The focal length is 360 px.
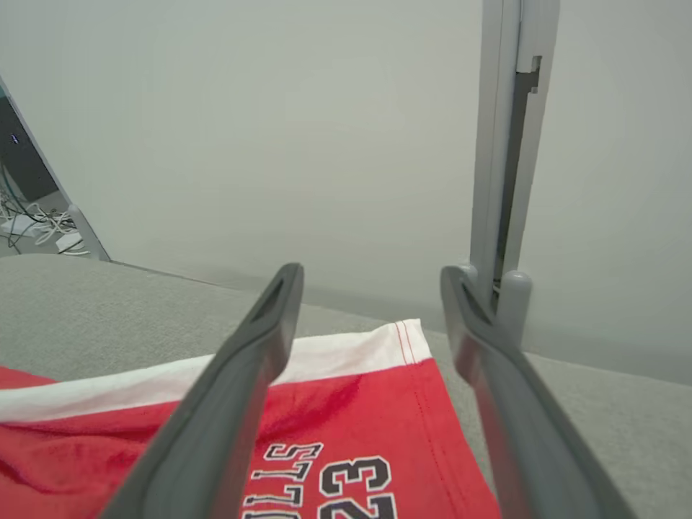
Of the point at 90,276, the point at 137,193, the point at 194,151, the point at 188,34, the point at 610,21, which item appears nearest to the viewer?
the point at 610,21

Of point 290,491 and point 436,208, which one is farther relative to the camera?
point 436,208

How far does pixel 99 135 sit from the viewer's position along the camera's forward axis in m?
0.702

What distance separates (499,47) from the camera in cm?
34.4

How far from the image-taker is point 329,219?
0.557 m

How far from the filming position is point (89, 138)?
72.3 centimetres

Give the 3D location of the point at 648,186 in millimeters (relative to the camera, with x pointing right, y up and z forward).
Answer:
(316, 77, 337)

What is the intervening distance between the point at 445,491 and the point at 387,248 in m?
0.391

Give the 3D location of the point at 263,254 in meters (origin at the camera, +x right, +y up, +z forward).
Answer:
(-0.152, 0.010, 0.674)

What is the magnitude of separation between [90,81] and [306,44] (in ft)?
1.454

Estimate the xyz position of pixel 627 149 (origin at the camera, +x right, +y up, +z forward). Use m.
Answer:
(0.286, 0.112, 0.330)

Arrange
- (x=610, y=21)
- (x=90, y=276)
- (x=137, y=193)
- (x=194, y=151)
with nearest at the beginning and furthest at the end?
(x=610, y=21) → (x=90, y=276) → (x=194, y=151) → (x=137, y=193)

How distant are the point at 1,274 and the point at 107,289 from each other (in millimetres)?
177

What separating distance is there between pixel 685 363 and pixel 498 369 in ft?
1.777

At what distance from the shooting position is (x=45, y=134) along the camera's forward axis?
78.3cm

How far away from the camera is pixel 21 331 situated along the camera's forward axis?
32.6 cm

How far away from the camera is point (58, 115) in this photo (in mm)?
723

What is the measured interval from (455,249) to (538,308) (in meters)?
0.144

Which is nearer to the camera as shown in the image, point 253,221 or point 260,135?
point 260,135

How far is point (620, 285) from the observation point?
404 mm

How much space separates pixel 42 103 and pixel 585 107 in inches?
37.05

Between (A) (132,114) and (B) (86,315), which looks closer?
(B) (86,315)

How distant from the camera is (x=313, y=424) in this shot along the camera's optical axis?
20.9 cm
